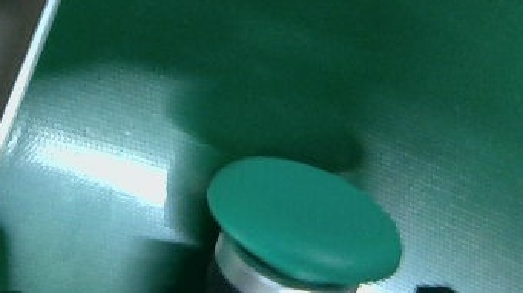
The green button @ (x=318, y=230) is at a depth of 13.2 cm.
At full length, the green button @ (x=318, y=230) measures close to 3.8 cm.
